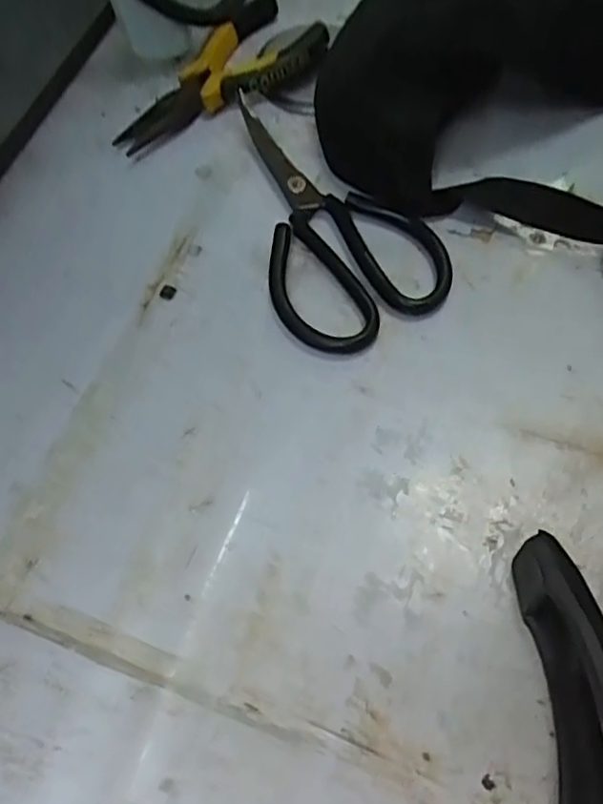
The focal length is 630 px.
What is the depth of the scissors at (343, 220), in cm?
39.0
